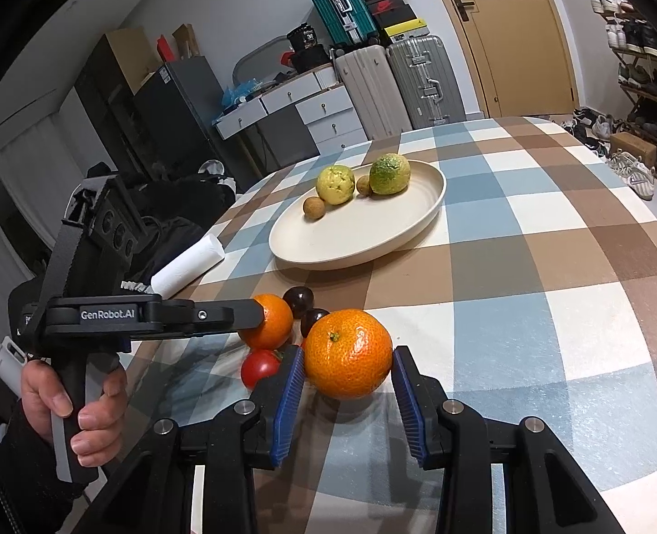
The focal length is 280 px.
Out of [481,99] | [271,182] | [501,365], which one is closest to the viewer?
[501,365]

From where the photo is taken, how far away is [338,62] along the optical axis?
1370 mm

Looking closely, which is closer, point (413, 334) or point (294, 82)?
point (413, 334)

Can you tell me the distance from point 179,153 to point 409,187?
2339mm

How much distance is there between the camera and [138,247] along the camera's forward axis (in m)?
0.636

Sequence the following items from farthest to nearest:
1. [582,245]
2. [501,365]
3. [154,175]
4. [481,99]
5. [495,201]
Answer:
[154,175] → [481,99] → [495,201] → [582,245] → [501,365]

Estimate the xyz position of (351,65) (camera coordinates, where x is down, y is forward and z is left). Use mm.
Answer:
(-1221, 1362, -113)

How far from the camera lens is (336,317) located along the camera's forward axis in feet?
0.394

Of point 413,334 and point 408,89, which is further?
point 408,89

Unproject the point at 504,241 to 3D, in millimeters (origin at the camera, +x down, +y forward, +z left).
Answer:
(-22, 188, -138)

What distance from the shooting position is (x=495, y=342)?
0.134 meters

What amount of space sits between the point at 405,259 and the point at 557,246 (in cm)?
12.7

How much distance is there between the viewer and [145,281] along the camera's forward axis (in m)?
0.643

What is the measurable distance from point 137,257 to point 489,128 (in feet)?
2.838

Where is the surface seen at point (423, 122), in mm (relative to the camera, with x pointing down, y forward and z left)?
(-907, 1492, -569)

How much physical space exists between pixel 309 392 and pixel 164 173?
105.42 inches

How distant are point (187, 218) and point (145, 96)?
1.939m

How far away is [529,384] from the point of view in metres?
0.106

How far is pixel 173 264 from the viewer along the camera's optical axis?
37.1cm

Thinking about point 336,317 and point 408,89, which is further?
point 408,89

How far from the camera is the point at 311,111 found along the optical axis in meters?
1.631

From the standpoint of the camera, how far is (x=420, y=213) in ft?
0.844

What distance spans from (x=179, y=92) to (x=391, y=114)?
1573 millimetres
